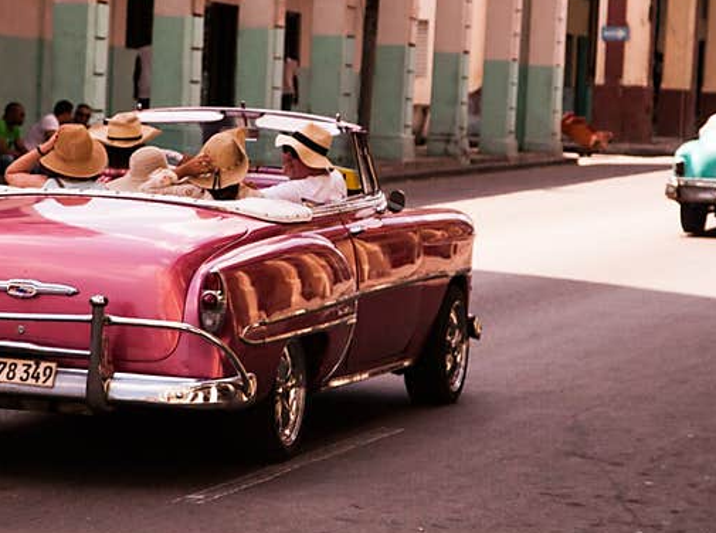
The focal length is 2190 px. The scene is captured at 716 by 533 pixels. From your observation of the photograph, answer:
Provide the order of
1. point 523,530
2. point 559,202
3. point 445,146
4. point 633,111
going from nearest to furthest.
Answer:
1. point 523,530
2. point 559,202
3. point 445,146
4. point 633,111

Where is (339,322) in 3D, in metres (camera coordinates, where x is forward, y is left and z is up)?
(9.40, 0.08, -0.24)

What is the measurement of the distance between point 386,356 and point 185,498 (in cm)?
228

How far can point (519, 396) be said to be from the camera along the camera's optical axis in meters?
11.6

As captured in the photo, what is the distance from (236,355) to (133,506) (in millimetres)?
703

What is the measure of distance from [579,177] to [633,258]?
1543cm

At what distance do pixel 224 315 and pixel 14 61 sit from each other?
24013mm

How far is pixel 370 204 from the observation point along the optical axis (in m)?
10.3

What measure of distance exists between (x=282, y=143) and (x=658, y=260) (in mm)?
10719

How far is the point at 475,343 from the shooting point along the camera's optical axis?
1360 centimetres

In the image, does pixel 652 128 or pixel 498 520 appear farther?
pixel 652 128

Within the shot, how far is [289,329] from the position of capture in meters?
8.81

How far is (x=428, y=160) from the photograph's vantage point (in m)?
36.6

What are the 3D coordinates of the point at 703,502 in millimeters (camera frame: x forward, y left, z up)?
(8892, -1399, -955)

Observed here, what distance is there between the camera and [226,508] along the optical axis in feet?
26.4

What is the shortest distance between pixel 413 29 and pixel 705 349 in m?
22.7

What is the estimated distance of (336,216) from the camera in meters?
9.79

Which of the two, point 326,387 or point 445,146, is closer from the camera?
point 326,387

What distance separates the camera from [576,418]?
10.9 metres

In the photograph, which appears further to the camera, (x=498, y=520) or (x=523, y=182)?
(x=523, y=182)

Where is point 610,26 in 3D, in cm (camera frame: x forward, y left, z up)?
(4795, -552, 525)

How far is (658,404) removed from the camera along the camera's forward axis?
11.5 metres

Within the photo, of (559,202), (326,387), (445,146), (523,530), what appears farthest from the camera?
(445,146)
